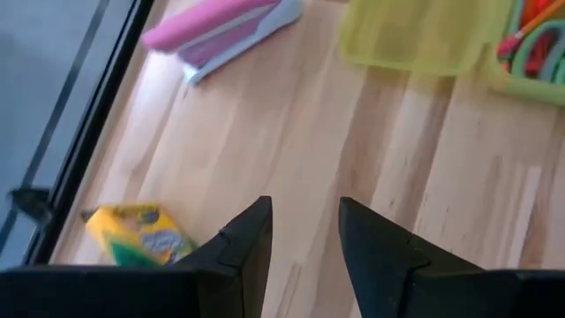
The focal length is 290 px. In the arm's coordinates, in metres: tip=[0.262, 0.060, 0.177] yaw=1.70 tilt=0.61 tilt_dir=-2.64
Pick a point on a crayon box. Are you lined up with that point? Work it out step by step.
Crayon box: pixel (133, 233)
Where the gripper would land, going straight down: (343, 219)
Error right in the picture ≈ -0.197 m
Error up in the picture ≈ -0.013 m
Picture right, in the arm's axes = (cos(yaw), sin(yaw)) = (cos(1.70), sin(1.70)) = (-0.129, 0.992)
Picture up, in the arm's axes = (-sin(yaw), cos(yaw)) = (-0.992, -0.129)
Move = error right * picture right + error up * picture up = -0.197 * (-0.129, 0.992) + (-0.013) * (-0.992, -0.129) = (0.038, -0.194) m
New position = tip + move = (0.262, 0.060) + (0.038, -0.194) = (0.300, -0.134) m
Length of the move = sqrt(0.038^2 + (-0.194)^2) = 0.198 m
Lined up (within 0.02 m)? 0.198 >= 0.02, so no
